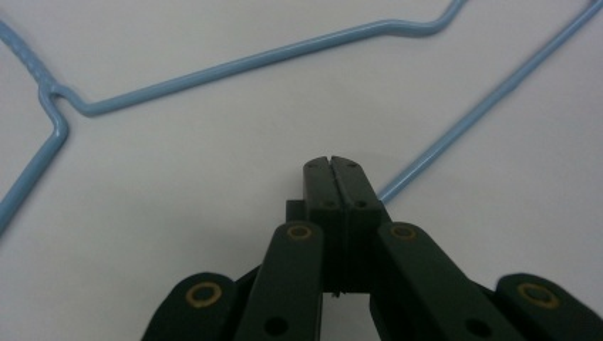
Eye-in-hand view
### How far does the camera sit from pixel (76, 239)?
The range from the camera to pixel (76, 239) is 11.5 centimetres.

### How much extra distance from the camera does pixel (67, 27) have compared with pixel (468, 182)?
The depth of pixel (67, 27) exceeds that of pixel (468, 182) by 2.2 centimetres.

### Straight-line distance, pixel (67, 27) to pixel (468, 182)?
The segment joining pixel (67, 27) and pixel (468, 182) has a length of 17.8 centimetres.

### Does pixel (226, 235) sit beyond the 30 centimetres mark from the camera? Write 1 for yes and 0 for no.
0

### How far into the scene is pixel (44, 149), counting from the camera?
The camera depth at pixel (44, 149) is 12.2 centimetres.

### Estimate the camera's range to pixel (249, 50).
The estimated depth of pixel (249, 50) from the camera is 12.7 centimetres.

